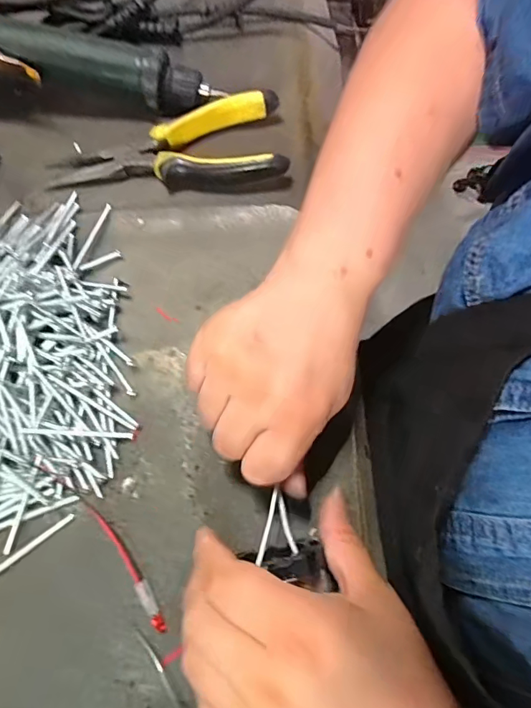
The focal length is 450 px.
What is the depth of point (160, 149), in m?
0.339
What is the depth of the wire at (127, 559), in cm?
25.9
